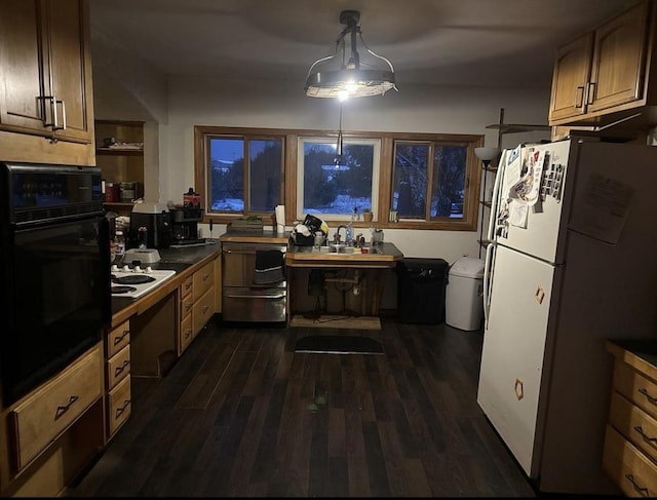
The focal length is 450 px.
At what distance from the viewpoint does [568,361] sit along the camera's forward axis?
6.78 ft

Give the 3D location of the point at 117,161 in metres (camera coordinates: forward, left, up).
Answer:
(4.57, 2.15, 0.90)

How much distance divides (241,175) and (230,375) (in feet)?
7.57

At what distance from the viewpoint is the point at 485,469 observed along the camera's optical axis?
90.0 inches

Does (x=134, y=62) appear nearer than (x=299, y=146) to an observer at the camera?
Yes

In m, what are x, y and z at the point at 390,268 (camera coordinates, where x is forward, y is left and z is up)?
(4.57, -0.63, -0.19)

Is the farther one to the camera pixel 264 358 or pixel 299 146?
pixel 299 146

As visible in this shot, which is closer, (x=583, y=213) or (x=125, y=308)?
(x=583, y=213)

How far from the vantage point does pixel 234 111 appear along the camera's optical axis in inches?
182

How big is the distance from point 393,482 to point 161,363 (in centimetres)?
190

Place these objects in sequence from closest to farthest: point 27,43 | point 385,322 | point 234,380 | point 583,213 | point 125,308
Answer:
point 27,43
point 583,213
point 125,308
point 234,380
point 385,322

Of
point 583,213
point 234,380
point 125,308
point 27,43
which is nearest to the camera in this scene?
point 27,43

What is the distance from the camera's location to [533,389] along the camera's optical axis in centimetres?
215

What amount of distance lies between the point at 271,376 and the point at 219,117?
2747 millimetres

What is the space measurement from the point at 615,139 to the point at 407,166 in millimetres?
2251

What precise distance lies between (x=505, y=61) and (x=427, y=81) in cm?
99

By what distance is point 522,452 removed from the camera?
7.33 feet

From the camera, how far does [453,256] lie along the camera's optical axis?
4.88 metres

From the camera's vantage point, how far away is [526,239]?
2.30 meters

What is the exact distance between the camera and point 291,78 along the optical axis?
4.46 meters

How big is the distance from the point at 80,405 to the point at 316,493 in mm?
1134

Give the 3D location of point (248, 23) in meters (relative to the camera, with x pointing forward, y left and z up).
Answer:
(2.82, 0.50, 1.43)

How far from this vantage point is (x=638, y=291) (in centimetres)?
200
